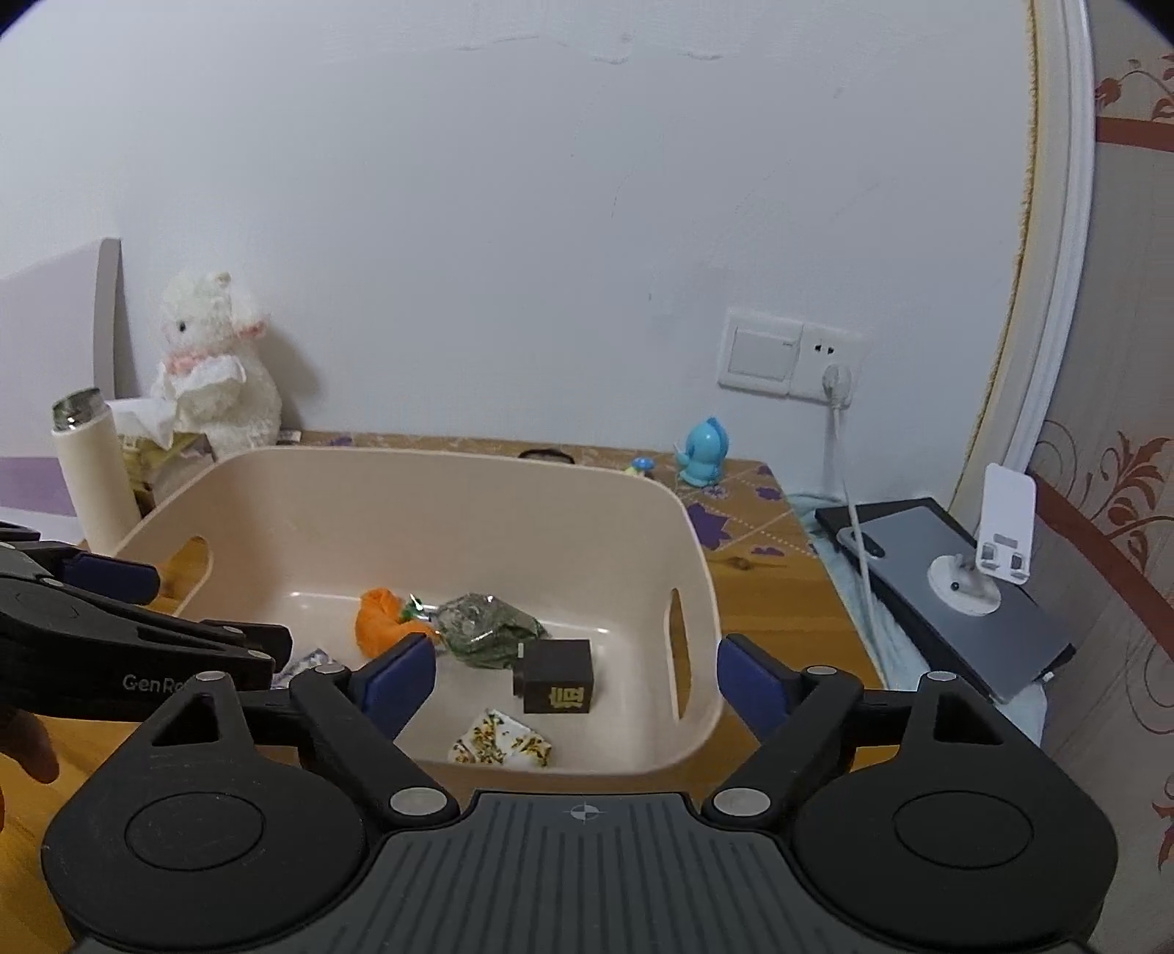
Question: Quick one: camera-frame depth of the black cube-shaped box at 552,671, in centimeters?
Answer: The black cube-shaped box at 552,671 sits about 29.7 cm away.

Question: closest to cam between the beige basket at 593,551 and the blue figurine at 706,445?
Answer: I'd say the beige basket.

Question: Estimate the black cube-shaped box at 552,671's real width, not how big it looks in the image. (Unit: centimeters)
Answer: About 4.4 cm, judging by the image.

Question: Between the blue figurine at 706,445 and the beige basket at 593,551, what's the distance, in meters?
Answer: I'd say 0.255 m.

